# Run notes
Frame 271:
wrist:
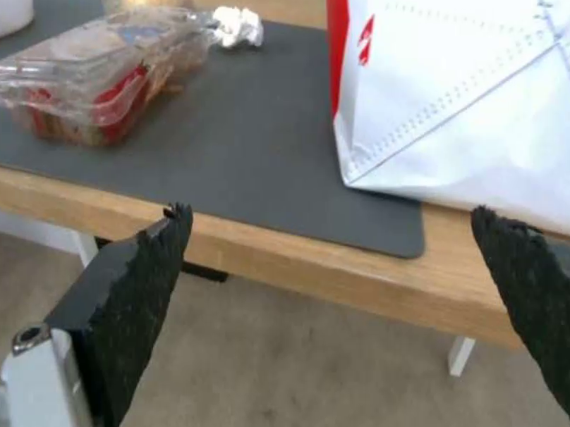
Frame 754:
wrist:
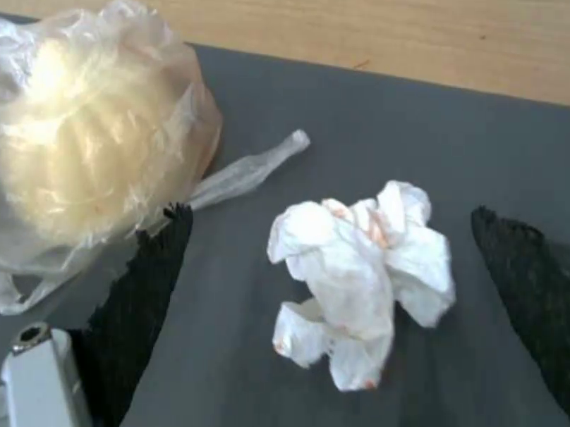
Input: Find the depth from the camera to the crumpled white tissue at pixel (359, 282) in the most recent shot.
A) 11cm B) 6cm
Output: A
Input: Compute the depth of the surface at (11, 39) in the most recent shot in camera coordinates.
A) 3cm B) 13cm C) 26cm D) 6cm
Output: B
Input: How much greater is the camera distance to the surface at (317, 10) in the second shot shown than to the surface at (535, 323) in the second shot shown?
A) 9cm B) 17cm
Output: B
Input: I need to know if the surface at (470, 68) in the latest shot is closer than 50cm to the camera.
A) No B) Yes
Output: B
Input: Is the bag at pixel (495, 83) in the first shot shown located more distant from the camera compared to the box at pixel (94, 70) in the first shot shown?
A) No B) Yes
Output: A
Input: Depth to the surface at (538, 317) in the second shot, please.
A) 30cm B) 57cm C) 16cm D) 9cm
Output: D
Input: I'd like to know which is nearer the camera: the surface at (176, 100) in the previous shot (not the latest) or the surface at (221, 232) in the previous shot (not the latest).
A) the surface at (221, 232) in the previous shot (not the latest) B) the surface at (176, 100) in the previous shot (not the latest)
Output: A
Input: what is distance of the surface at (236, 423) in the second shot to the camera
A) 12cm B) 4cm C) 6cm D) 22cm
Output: A
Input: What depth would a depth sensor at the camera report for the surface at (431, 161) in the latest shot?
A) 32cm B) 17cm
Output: B
